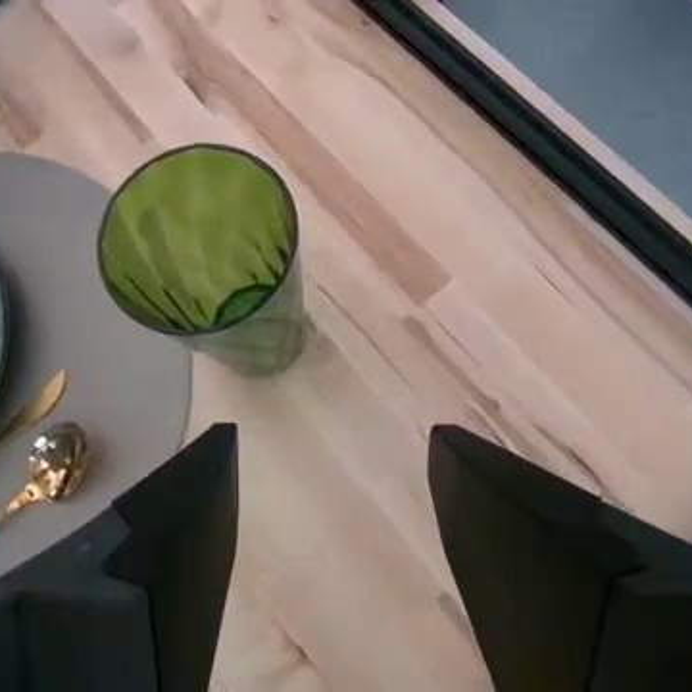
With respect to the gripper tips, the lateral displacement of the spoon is 0.155 metres left.
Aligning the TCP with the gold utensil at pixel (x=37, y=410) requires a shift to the left.
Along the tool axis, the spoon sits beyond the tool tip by 0.253 metres.
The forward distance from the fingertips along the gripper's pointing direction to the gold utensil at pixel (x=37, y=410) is 0.294 metres.
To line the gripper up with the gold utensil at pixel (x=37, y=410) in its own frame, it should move 0.182 metres left and 0.137 metres down.
